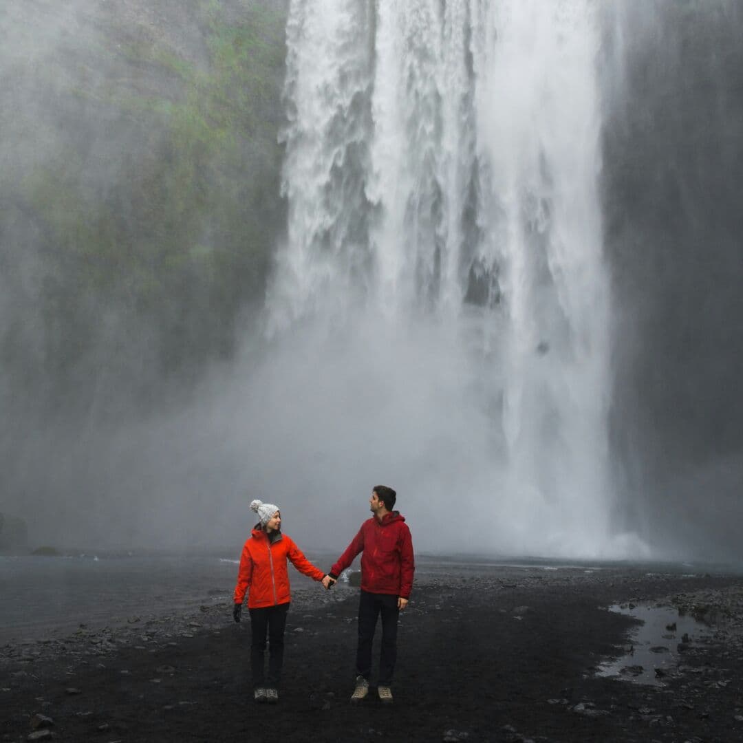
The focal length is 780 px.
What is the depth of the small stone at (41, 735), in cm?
567.0
